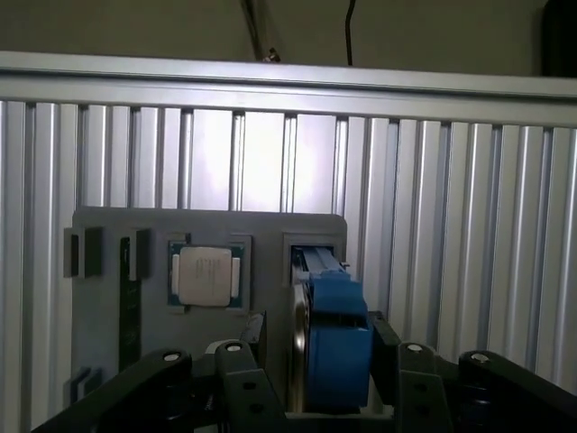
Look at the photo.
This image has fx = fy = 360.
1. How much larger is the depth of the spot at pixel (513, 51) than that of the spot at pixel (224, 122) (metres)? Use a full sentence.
The spot at pixel (513, 51) sits deeper in the scene than the spot at pixel (224, 122), by 0.671 m.
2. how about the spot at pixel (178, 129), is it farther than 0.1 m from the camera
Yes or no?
yes
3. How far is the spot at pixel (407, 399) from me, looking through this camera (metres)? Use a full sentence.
Looking through the camera, the spot at pixel (407, 399) is about 0.080 m away.
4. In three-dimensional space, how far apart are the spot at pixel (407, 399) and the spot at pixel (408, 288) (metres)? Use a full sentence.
A string stretched from the spot at pixel (407, 399) to the spot at pixel (408, 288) would measure 0.208 m.
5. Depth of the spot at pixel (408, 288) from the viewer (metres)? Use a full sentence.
The z-distance from the camera to the spot at pixel (408, 288) is 0.276 m.
